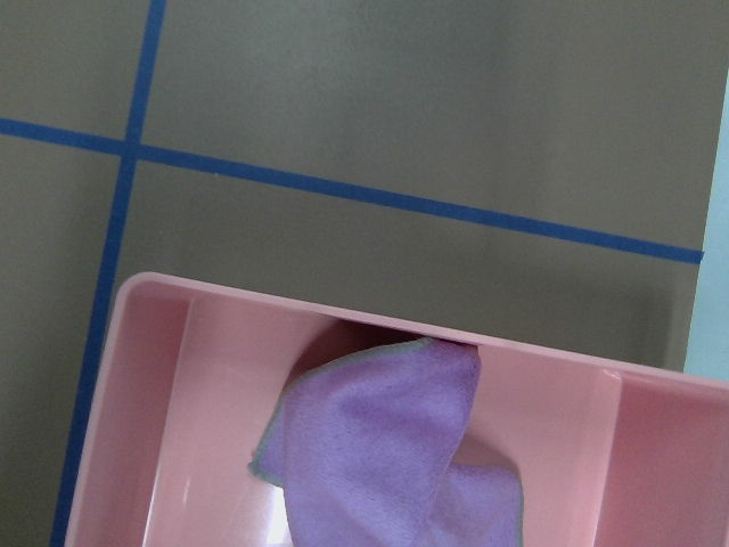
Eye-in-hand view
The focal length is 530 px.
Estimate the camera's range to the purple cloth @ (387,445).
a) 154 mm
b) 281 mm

b

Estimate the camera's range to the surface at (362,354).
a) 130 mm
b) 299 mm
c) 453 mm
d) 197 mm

b

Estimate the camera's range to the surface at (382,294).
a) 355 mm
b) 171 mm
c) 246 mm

a

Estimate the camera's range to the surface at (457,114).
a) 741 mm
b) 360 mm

b

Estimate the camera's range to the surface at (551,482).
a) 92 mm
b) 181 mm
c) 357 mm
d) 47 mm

c

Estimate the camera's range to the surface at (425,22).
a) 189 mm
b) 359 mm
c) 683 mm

b

